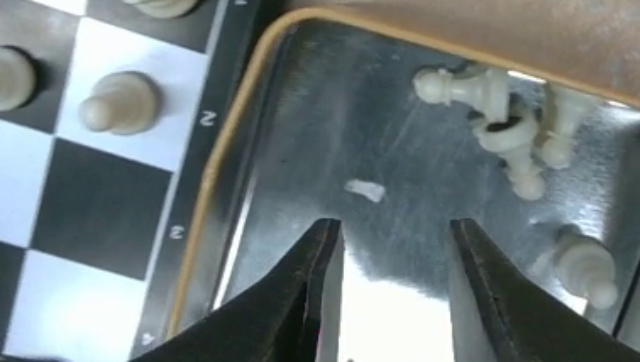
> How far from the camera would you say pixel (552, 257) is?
Approximately 0.206 meters.
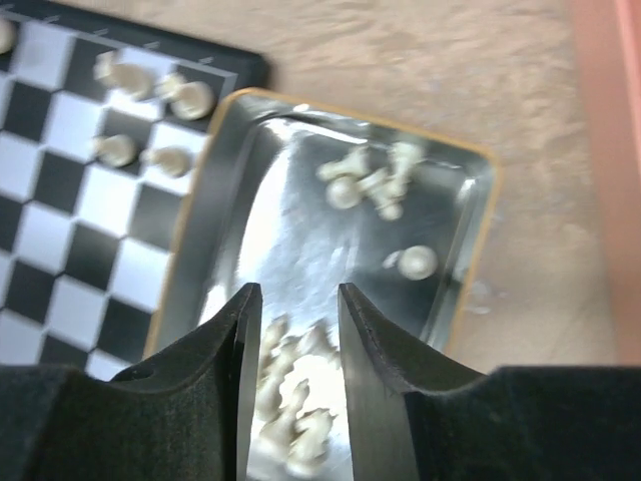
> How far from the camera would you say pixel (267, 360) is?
Approximately 0.217 meters.
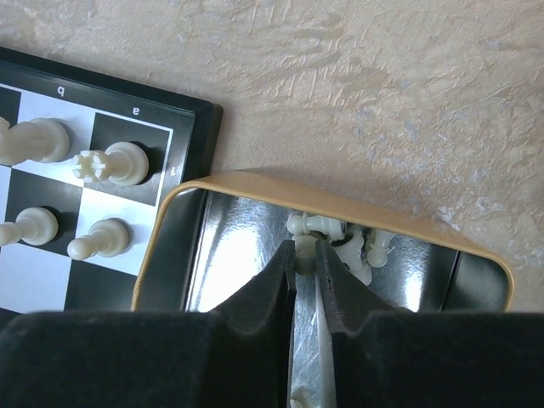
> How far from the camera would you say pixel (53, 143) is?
Approximately 0.154 meters.
